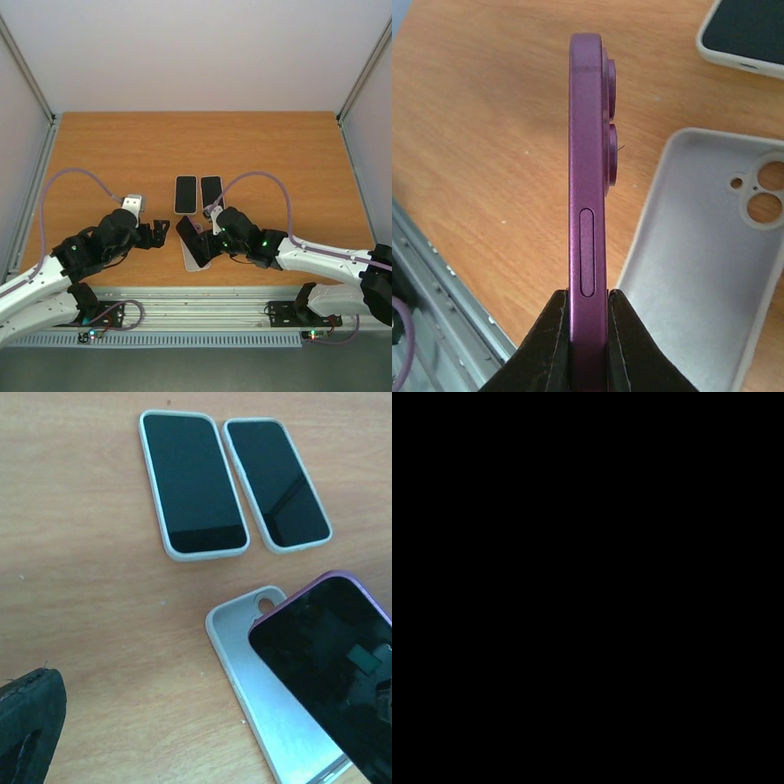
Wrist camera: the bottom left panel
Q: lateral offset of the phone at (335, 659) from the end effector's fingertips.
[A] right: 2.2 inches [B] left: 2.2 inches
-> A
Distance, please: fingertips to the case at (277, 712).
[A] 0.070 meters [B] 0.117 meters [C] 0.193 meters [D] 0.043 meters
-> C
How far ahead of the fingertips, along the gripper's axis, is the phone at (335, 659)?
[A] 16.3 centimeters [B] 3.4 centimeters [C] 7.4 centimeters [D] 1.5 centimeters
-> C
